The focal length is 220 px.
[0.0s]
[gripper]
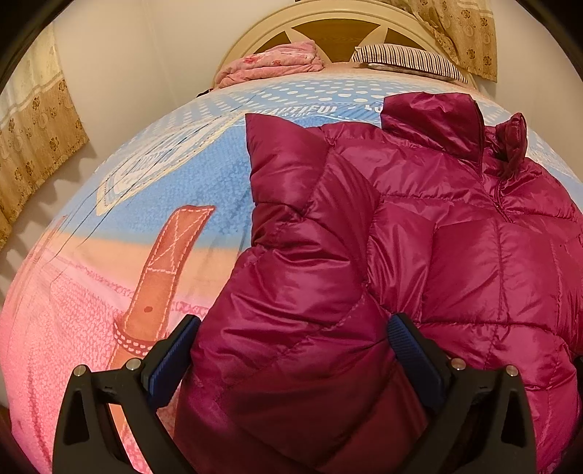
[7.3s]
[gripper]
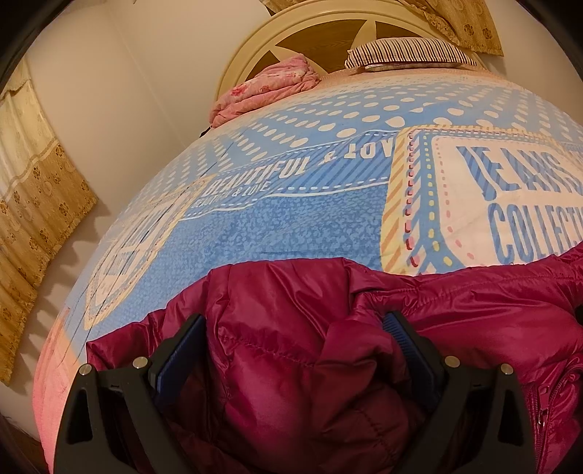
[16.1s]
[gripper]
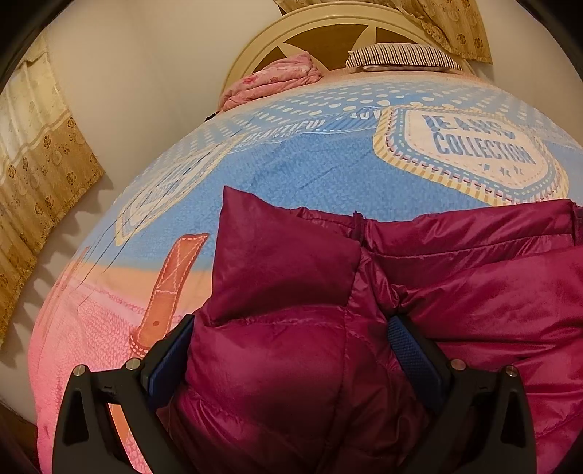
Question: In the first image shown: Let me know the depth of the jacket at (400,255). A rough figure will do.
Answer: 10 centimetres

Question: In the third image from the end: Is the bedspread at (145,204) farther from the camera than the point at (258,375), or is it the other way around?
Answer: The bedspread at (145,204)

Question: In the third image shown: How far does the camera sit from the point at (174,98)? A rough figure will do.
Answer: 145 centimetres

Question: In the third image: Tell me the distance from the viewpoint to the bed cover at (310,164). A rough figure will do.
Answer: 25 centimetres

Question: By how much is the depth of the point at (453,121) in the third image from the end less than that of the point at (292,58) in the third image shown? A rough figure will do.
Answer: 87 centimetres

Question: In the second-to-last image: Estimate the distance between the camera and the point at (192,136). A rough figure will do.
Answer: 159 centimetres

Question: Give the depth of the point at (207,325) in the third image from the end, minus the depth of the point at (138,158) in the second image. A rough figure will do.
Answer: -123 centimetres

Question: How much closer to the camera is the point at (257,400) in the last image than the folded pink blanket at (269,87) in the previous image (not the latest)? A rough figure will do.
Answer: 73 centimetres

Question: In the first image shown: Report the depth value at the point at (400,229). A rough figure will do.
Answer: 11 centimetres

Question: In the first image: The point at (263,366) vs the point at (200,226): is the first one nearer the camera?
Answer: Yes

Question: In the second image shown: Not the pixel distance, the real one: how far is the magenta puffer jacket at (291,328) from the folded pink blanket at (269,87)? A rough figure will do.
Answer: 104 centimetres

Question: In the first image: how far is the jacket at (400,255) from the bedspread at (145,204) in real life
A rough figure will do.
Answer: 27 centimetres

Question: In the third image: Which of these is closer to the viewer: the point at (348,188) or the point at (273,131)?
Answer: The point at (348,188)

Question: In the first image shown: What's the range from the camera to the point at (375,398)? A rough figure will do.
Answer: 7 centimetres

